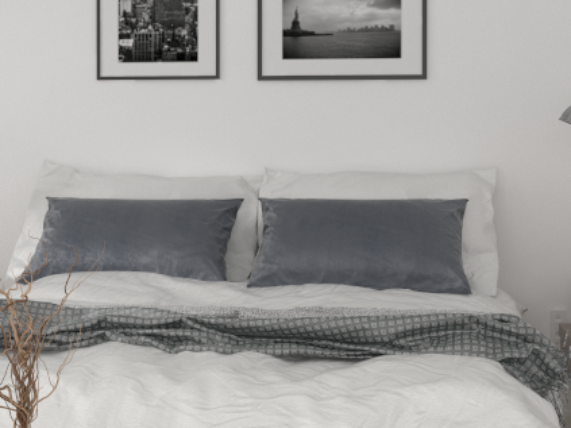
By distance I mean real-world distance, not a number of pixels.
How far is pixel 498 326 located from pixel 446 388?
377 millimetres

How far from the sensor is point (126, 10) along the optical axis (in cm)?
518

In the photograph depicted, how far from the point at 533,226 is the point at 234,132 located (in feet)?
4.35

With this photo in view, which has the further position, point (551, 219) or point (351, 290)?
point (551, 219)

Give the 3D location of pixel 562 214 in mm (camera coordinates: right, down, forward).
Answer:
(1153, -2, 5042)

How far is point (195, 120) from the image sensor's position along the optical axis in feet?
17.0

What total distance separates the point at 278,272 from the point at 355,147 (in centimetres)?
87

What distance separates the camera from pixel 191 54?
516 centimetres

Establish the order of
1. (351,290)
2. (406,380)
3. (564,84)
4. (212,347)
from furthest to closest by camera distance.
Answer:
(564,84) > (351,290) > (212,347) > (406,380)

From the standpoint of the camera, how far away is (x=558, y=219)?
16.5 ft

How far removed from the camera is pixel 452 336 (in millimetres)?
3217

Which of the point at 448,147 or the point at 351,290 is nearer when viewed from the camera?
the point at 351,290

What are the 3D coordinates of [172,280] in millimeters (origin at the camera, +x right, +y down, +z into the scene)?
(-421, 244, 4442)

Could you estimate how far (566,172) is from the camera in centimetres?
503

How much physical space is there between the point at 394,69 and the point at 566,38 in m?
0.72

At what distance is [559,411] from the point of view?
3.40 meters

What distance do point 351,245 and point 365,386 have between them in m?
1.55

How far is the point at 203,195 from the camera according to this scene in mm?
4929

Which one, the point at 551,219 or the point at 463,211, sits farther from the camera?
the point at 551,219

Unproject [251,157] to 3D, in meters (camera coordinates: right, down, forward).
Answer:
(-0.15, -0.25, 5.16)

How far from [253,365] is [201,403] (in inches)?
10.6

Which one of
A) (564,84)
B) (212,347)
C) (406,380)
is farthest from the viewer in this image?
(564,84)

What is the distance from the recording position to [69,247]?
4.58m
